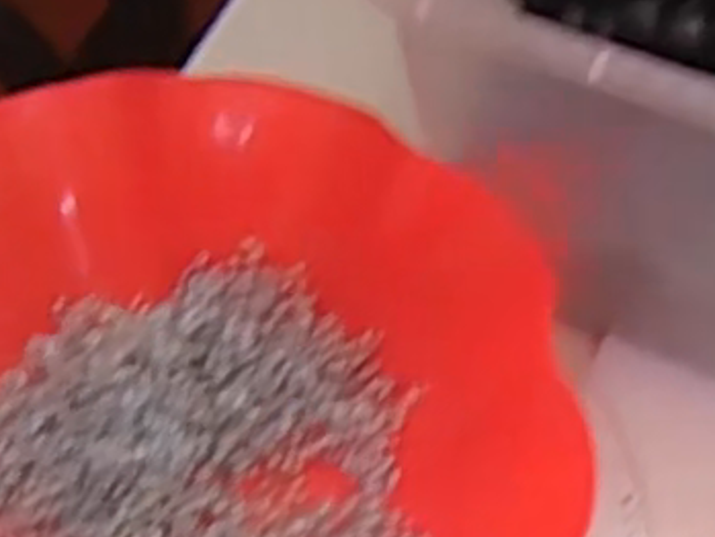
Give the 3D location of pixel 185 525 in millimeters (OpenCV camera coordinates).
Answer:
(-49, 74, 383)

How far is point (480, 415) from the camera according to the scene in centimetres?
38.3

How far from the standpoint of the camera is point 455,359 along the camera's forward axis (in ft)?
1.30

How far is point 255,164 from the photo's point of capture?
0.42 m

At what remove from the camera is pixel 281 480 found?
0.40 metres

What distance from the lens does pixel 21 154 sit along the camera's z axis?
40.8cm

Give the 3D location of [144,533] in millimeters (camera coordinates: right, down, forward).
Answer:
(-60, 75, 378)

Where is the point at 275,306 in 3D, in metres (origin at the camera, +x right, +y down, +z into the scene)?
(-0.025, 0.012, 0.420)

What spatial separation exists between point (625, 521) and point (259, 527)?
105 mm

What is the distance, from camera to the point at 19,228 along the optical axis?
0.42 meters

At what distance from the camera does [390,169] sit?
0.40 metres

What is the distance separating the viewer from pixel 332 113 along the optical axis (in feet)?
1.32

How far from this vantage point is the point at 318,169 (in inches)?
16.16
